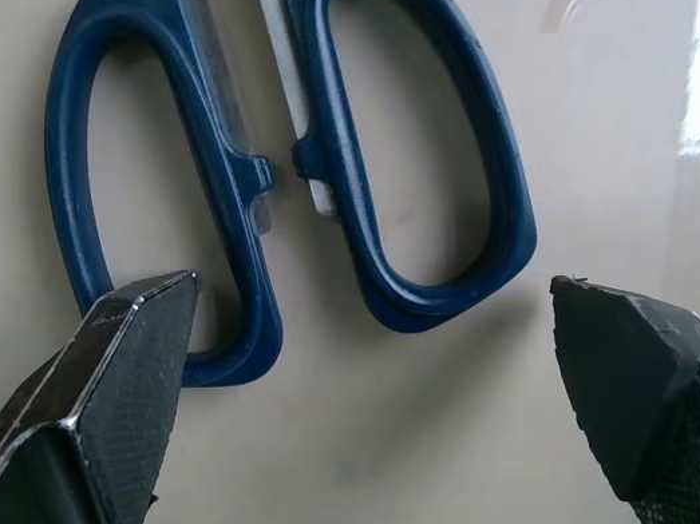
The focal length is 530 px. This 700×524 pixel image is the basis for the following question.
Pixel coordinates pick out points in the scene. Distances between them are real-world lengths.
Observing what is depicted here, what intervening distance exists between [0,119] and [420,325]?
9.0cm

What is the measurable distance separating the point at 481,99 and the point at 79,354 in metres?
0.081

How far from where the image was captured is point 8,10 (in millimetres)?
96

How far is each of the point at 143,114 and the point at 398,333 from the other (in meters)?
0.067

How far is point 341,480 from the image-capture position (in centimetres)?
11.5

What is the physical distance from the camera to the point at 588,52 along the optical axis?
0.109 m

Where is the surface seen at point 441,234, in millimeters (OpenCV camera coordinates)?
(18, -5, 108)

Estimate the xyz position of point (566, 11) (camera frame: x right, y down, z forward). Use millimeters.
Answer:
(43, -49, 107)

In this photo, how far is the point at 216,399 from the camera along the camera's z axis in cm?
10.8

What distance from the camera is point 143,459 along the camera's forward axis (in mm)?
74

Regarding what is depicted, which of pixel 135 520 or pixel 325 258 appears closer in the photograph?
pixel 135 520

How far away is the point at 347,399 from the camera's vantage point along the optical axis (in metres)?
0.112

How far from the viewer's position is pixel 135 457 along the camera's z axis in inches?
2.80

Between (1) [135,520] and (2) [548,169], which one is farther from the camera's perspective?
(2) [548,169]

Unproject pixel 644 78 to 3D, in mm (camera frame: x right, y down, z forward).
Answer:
(60, -38, 112)

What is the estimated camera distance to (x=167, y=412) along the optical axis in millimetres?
85

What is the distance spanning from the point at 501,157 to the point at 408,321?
3.6 cm

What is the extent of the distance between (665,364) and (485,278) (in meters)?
0.038

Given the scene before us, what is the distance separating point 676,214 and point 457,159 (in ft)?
0.166

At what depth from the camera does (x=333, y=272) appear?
0.351ft
